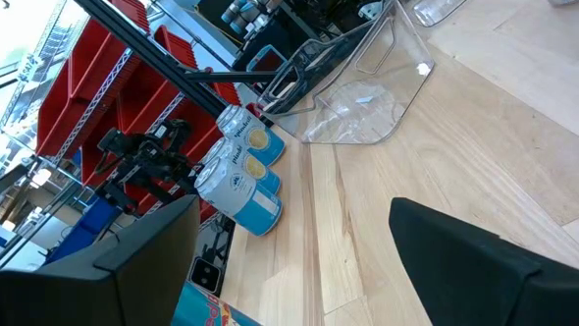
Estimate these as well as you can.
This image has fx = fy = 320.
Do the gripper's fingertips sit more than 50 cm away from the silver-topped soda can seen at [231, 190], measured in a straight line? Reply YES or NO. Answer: NO
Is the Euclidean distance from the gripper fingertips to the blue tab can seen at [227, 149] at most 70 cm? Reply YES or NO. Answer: YES
